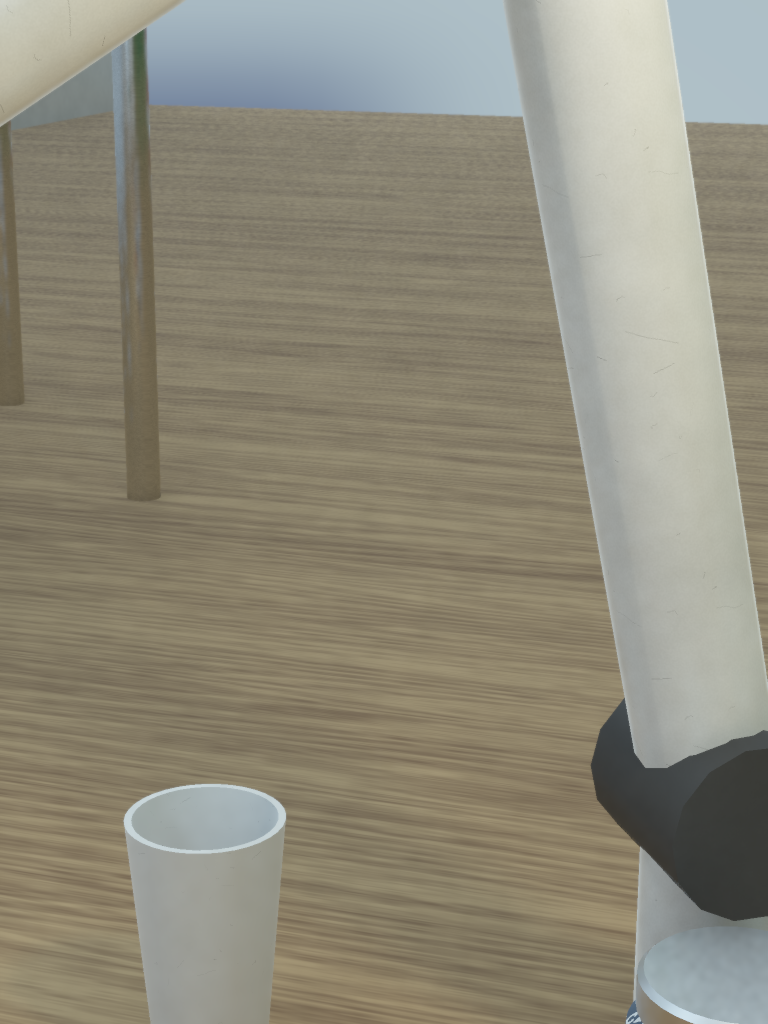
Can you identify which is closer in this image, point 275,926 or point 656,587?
point 656,587

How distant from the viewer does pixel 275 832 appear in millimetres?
785

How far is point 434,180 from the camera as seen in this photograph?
373.7 cm

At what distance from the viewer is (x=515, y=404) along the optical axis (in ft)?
6.500

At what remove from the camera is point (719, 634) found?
68.2 cm

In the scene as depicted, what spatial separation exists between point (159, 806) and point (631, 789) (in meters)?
0.209

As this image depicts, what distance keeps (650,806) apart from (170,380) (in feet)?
4.703

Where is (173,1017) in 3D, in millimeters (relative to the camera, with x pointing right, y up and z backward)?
(-85, -204, -798)

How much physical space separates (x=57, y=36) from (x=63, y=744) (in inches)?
26.49

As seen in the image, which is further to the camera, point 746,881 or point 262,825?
point 262,825

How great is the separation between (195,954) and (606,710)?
0.476 meters

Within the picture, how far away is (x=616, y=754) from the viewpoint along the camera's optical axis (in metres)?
0.735

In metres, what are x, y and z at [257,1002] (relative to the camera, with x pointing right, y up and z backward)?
(-0.051, -0.199, -0.804)

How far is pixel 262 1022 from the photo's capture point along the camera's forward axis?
2.663 ft

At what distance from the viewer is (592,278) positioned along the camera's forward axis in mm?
641

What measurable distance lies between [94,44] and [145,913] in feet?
1.227

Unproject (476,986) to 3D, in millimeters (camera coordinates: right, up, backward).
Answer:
(42, -214, -891)

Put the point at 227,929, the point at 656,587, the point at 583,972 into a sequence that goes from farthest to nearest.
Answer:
the point at 583,972, the point at 227,929, the point at 656,587

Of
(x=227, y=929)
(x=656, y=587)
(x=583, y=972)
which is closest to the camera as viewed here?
(x=656, y=587)

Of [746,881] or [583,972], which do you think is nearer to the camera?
[746,881]

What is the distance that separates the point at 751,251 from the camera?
2.926 m

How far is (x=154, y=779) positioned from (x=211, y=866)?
0.344 m

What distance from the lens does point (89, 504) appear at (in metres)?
1.633
